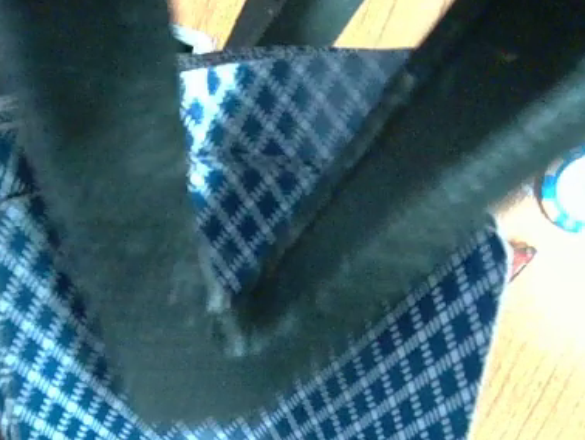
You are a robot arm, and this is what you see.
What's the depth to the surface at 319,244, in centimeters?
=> 5.7 cm
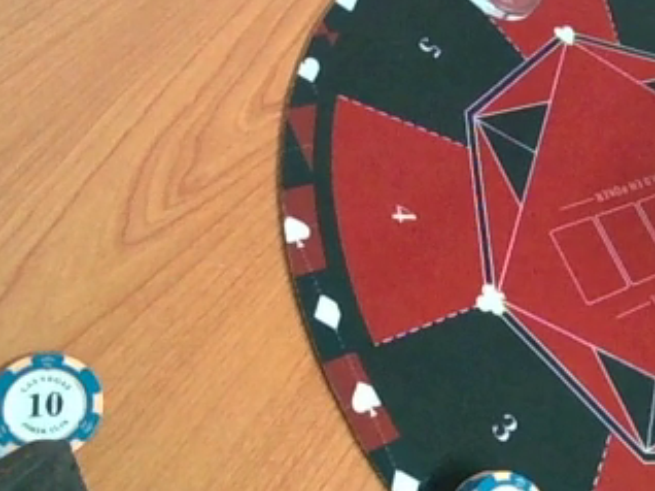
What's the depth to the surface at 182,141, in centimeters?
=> 38.7 cm
